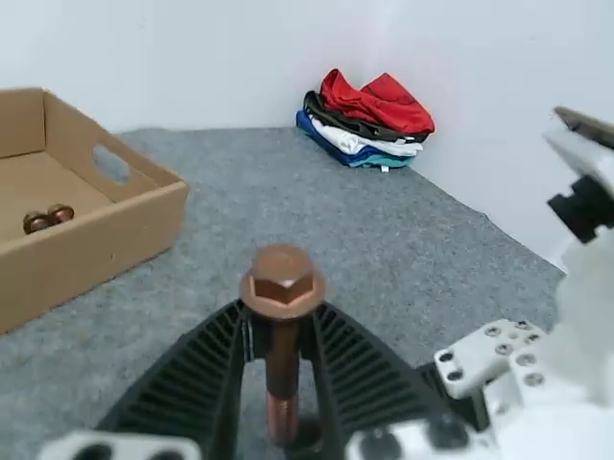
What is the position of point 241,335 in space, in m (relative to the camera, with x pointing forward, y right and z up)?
(0.113, -0.017, -0.028)

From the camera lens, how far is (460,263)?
1.777 ft

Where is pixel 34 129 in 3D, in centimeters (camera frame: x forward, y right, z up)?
(41.1, -25.7, 9.5)

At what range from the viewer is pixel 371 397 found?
0.286ft

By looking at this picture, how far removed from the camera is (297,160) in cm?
62.7

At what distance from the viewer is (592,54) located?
54.5 centimetres

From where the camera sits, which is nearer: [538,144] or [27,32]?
[27,32]

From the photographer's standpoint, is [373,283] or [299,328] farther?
[373,283]

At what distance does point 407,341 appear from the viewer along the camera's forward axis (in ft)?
1.29

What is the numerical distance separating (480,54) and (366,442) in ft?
2.24

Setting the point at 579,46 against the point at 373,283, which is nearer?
the point at 373,283

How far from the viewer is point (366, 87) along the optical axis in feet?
2.42

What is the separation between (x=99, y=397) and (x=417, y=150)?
589mm

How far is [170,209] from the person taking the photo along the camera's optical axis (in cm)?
34.1

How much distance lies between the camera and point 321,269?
1.421 ft

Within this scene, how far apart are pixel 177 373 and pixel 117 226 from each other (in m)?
0.23

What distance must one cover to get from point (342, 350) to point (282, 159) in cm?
52.5

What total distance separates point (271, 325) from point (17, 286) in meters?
0.22

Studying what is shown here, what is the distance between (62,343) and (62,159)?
21.8cm

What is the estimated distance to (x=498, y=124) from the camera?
2.111ft

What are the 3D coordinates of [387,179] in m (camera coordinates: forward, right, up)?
(0.680, 0.128, 0.080)

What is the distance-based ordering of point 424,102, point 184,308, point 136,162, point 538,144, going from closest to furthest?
1. point 184,308
2. point 136,162
3. point 538,144
4. point 424,102

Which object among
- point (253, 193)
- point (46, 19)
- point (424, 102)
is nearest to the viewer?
point (46, 19)
